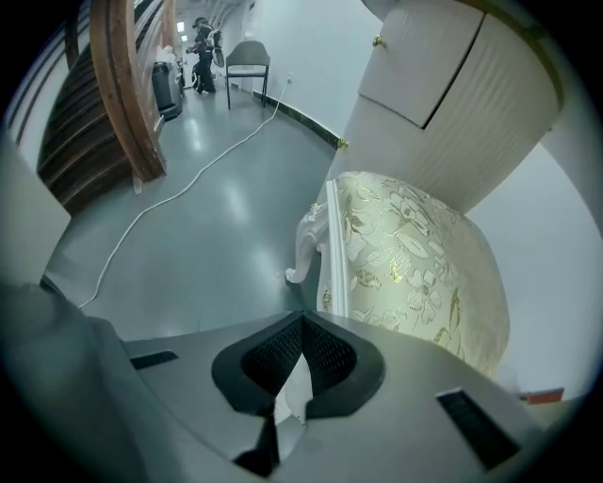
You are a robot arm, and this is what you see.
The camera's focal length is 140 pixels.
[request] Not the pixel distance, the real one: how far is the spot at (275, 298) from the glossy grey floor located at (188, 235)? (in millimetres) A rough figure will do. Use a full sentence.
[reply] The spot at (275, 298) and the glossy grey floor located at (188, 235) are 477 mm apart.
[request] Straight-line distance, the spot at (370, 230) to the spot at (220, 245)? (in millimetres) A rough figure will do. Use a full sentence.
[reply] The distance from the spot at (370, 230) to the spot at (220, 245) is 578 mm.
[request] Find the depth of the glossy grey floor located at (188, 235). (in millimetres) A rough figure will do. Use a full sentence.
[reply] As far as I can tell, the glossy grey floor located at (188, 235) is 538 mm from the camera.
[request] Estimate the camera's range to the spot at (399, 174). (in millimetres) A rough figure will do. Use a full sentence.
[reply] Along the camera's viewing axis, the spot at (399, 174) is 194 mm out.
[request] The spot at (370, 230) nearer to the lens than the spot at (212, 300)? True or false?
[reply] true
